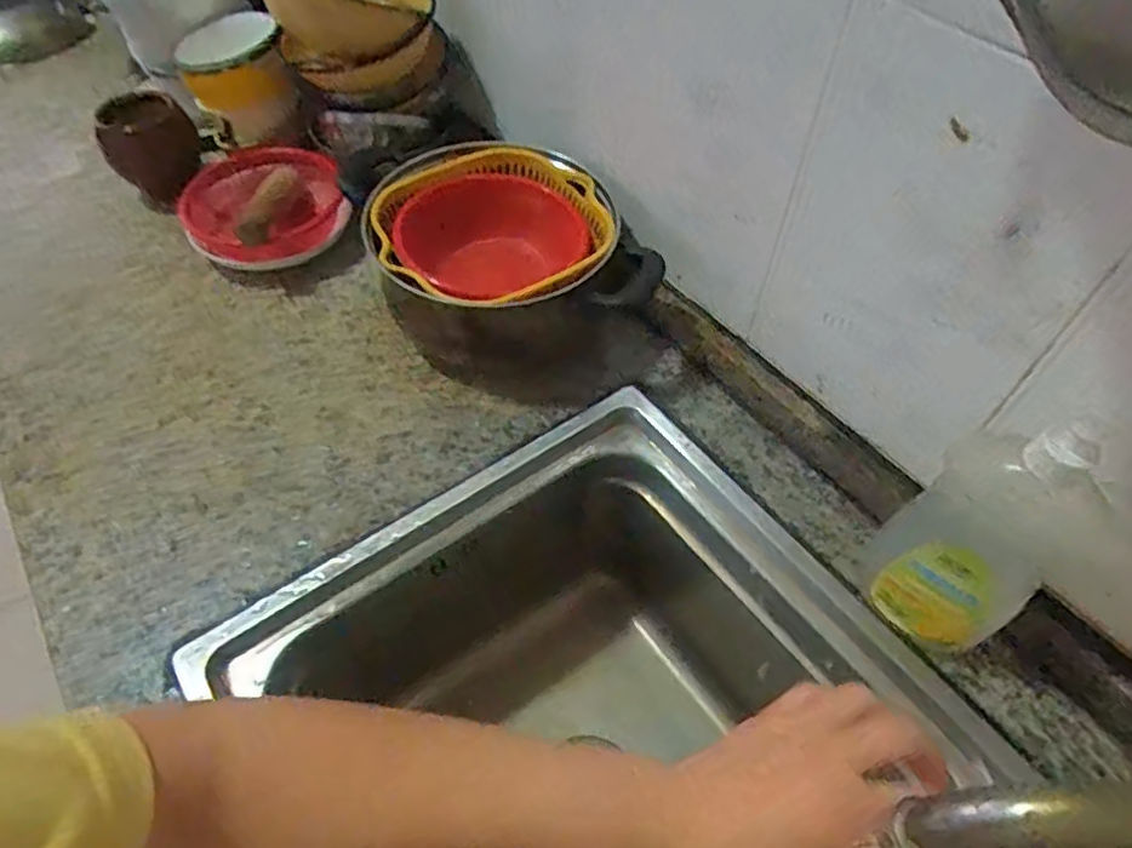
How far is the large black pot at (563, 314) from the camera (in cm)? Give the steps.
Edge pixels: (377, 266), (666, 266)
True size ≈ 28.7 cm
Apparent size = 666 - 377 = 289 px
Focal length ≈ 700 px
Distance = focal length × true size / apparent size = 700 × 28.7 / 289 = 69.5 cm
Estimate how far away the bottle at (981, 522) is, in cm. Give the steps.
Edge pixels: (888, 622), (1095, 421)
True size ≈ 18.7 cm
Apparent size = √((1095 - 888)² + (622 - 421)²) = 289 px
Distance = focal length × true size / apparent size = 700 × 18.7 / 289 = 45.3 cm
